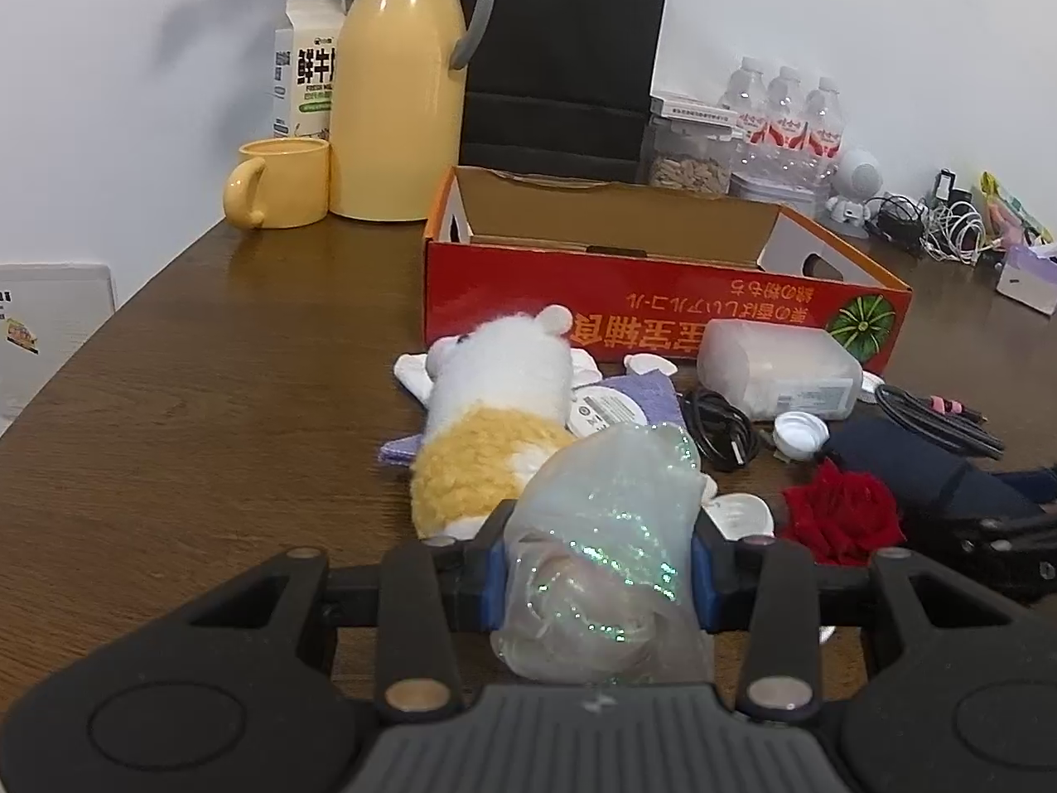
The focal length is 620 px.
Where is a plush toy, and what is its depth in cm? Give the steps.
Position in the image: (501, 397)
Endpoints: (428, 422), (566, 421)
Size in the image = √((566 − 428)² + (422 − 421)²) = 138 px
Real size ≈ 5.0 cm
Distance from the camera = focal length × real size ÷ size in the image = 620 × 5.0 ÷ 138 = 22.5 cm
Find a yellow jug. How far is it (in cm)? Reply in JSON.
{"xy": [404, 42], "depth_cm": 50.1}
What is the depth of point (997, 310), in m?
0.667
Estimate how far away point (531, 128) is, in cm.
69.6
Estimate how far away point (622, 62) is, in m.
0.672
